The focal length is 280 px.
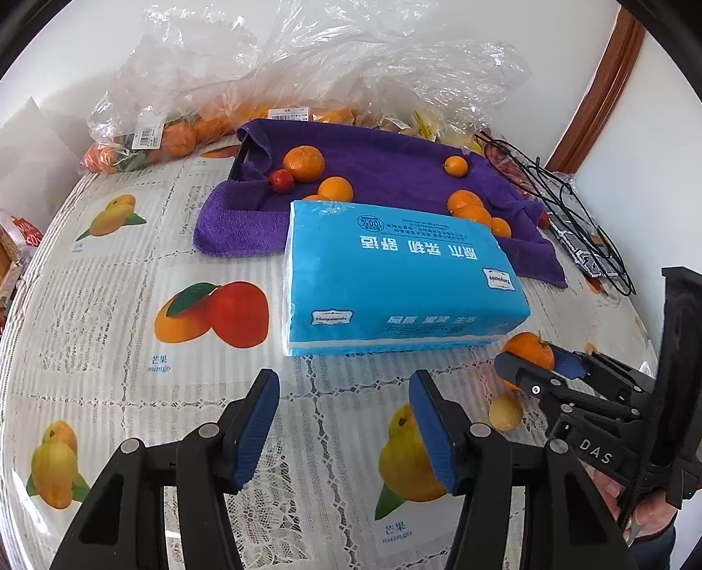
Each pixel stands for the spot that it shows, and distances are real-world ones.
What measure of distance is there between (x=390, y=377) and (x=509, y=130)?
2.017 feet

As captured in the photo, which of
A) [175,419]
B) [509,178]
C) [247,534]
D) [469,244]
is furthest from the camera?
[509,178]

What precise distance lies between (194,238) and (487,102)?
0.34 m

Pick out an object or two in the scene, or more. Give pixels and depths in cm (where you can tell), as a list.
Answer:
- purple towel (386,177): 32.2 cm
- tissue pack (395,274): 14.6 cm
- black wire basket (556,205)
- small red fruit (281,181): 24.6 cm

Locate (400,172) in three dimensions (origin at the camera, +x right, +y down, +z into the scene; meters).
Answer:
(0.064, -0.146, 0.341)

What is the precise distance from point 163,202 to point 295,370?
217mm

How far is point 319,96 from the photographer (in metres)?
0.30

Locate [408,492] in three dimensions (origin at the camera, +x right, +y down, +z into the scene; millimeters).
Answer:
(33, 115, 124)

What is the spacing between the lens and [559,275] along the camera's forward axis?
28.0 centimetres

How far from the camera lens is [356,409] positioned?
15.6 centimetres

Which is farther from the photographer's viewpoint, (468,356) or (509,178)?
(509,178)

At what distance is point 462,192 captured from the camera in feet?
0.92

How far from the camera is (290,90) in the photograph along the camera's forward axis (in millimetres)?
293

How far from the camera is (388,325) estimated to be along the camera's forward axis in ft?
0.48

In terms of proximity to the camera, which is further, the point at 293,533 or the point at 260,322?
the point at 260,322

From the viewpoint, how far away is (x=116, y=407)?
4.59 inches

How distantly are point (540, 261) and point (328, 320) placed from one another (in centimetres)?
25.9

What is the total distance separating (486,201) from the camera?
342 millimetres
